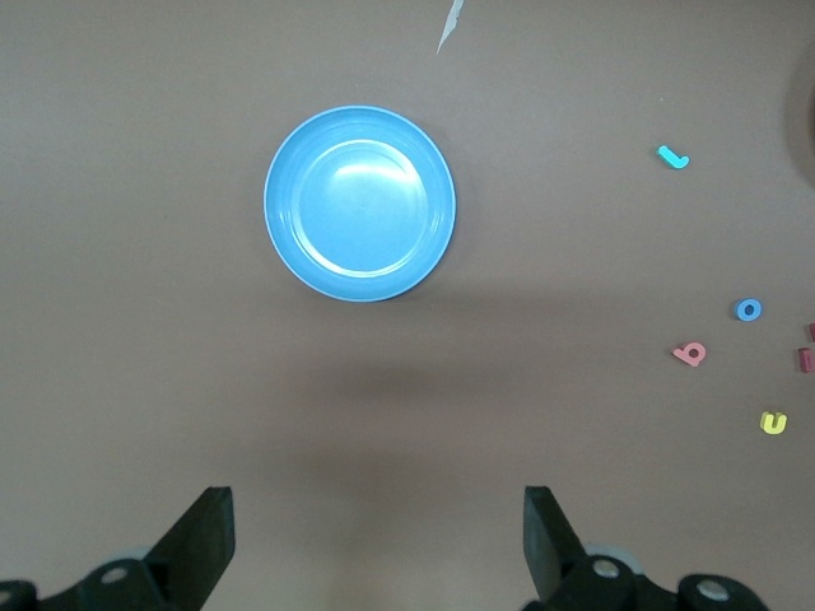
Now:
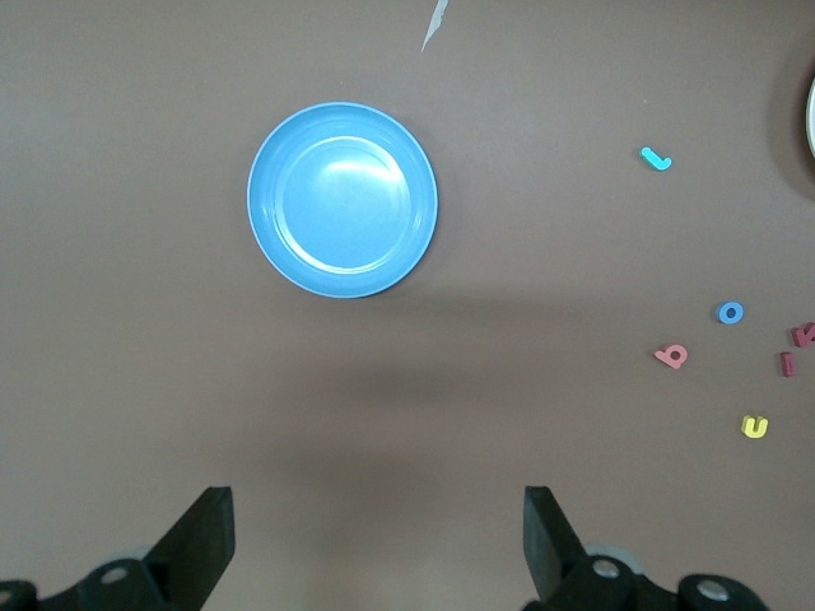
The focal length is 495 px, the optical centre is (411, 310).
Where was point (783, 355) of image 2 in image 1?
[802, 351]
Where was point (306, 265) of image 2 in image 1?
[323, 269]
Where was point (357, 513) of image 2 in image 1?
[376, 516]
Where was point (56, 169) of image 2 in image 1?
[70, 177]
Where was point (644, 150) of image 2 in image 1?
[662, 149]
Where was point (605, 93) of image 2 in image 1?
[622, 92]
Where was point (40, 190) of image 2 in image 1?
[54, 198]
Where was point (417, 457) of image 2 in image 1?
[436, 459]
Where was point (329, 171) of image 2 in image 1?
[345, 174]
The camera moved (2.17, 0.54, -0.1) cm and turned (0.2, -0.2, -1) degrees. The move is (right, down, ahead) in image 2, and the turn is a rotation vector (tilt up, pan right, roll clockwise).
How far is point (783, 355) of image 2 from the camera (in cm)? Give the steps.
Same point in image 1: (802, 351)
Lens distortion: small
With the camera's turn undone = (802, 351) rotated by (-0.2, 0.2, 1) degrees = (804, 360)
Disparity in x = 804 - 783 = 21 px
Pixels from centre = 804 - 411 = 393 px
Depth = (focal length × move right - pixels from centre × move ahead) / disparity = (495 × 2.17 - 393 × (-0.1)) / 21 = (1074.15 - (-39.3)) / 21 = 1113.45 / 21 = 53.0 cm
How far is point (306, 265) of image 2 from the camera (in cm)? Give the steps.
Same point in image 1: (323, 269)
Lens distortion: small
With the camera's turn undone = (323, 269) rotated by (-0.2, 0.2, 1) degrees = (326, 269)
Disparity in x = 326 - 306 = 20 px
Pixels from centre = 326 - 411 = -85 px
Depth = (focal length × move right - pixels from centre × move ahead) / disparity = (495 × 2.17 - (-85) × (-0.1)) / 20 = (1074.15 - 8.5) / 20 = 1065.65 / 20 = 53.3 cm
